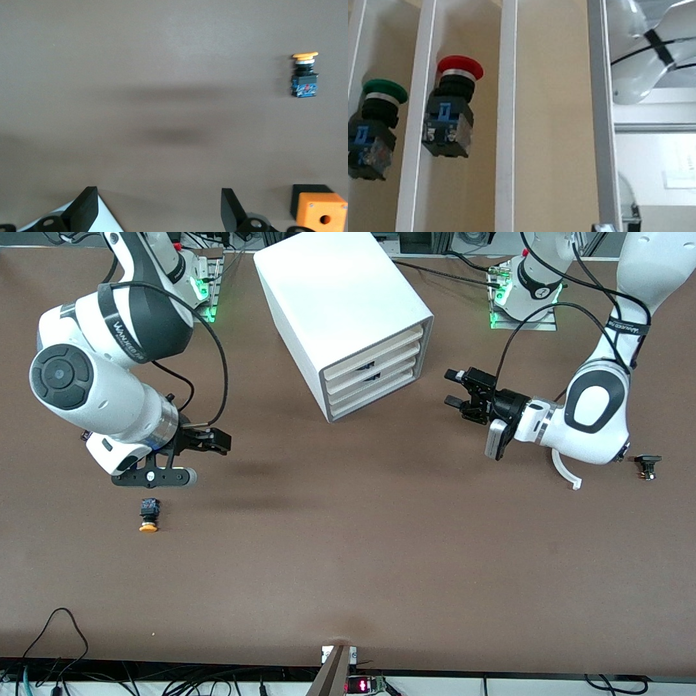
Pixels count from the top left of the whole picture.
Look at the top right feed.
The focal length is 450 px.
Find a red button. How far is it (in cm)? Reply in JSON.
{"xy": [449, 104], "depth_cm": 33.8}
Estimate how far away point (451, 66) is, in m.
0.360
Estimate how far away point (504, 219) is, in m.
0.275
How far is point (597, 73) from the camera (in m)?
0.305
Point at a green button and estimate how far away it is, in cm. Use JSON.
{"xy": [370, 131], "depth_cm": 34.3}
